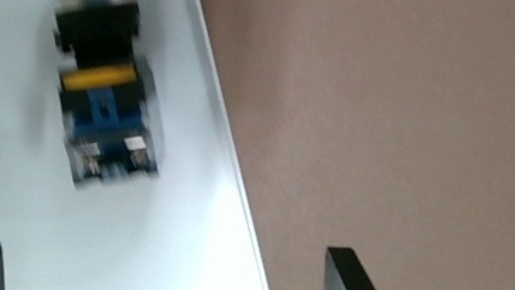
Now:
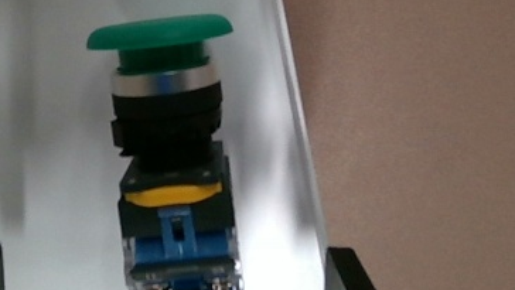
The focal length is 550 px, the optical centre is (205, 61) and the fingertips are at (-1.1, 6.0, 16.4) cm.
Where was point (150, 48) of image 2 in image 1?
out of view
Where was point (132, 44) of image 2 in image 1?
out of view
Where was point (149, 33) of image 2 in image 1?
out of view
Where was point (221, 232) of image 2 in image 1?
[136, 109]
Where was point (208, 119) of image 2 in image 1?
[127, 26]
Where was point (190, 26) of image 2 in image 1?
out of view
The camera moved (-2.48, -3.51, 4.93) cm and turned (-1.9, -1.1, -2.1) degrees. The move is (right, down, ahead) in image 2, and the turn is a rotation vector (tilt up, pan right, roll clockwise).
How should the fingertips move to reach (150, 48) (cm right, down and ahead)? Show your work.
In image 1: out of view, so can't triangulate
Depth by eye: about 14.5 cm
Right of the camera = (x - centre x) * depth / focal length = (150 - 205) * 14.5 / 550 = -1.4 cm
Down from the camera = (y - centre y) * depth / focal length = (48 - 61) * 14.5 / 550 = -0.3 cm
From the fingertips = (right, down, depth) - fingertips = (-1.4, -0.3, 14.5) - (-1.1, 6.0, 16.4) = (-0.3, -6.3, -1.9) cm
Between the fingers? no
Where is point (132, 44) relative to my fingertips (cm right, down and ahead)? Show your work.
In image 1: out of view, so can't triangulate
Depth by eye: about 14.4 cm
Right of the camera = (x - centre x) * depth / focal length = (132 - 205) * 14.4 / 550 = -1.9 cm
Down from the camera = (y - centre y) * depth / focal length = (44 - 61) * 14.4 / 550 = -0.4 cm
From the fingertips = (right, down, depth) - fingertips = (-1.9, -0.4, 14.4) - (-1.1, 6.0, 16.4) = (-0.8, -6.4, -2.0) cm
Between the fingers? no
